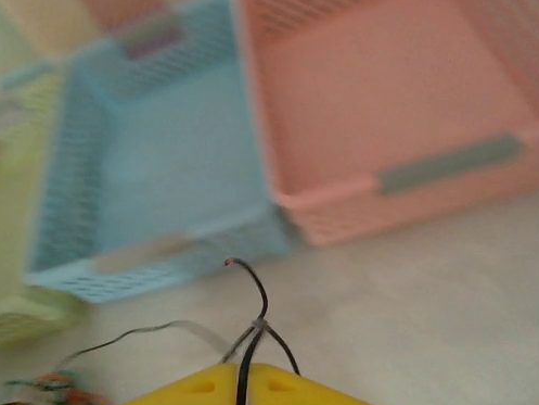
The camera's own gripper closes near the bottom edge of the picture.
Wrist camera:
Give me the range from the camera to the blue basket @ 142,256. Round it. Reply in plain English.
I'd estimate 30 cm.
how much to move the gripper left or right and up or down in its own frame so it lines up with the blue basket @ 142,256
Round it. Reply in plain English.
In the gripper's own frame, pointing the fingers straight at the blue basket @ 142,256 calls for a shift of 7 cm to the left and 8 cm down.
